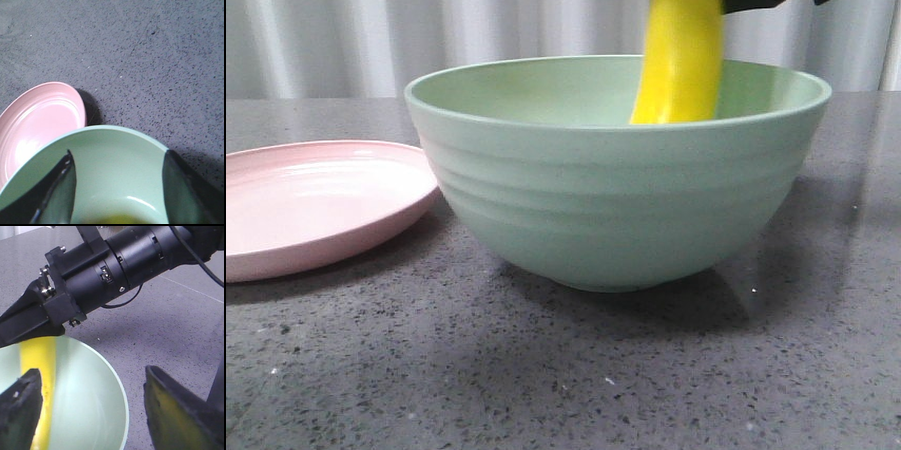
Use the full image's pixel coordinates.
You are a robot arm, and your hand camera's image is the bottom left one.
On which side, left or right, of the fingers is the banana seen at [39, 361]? The banana seen at [39, 361]? left.
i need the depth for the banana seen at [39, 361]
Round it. 11 inches or so.
